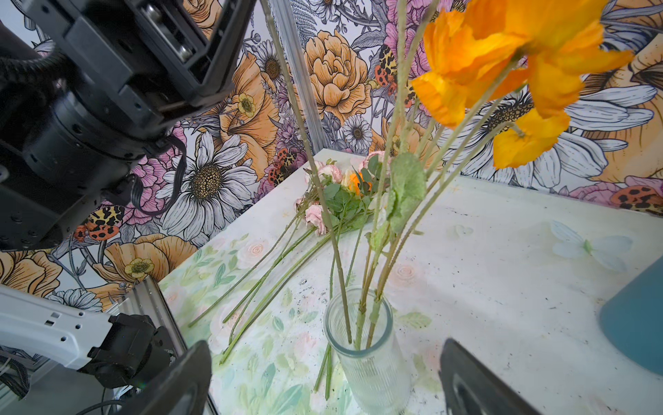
### Is pixel (120, 116) in front of pixel (85, 240), as seen from the camera? Answer yes or no.
Yes

### Given 10 cm, is pixel (79, 168) nearer the camera than that? Answer yes or no.
No

### Please tell me the depth of pixel (215, 162) as seen from the camera. I need it in cm. Number only.
71.1

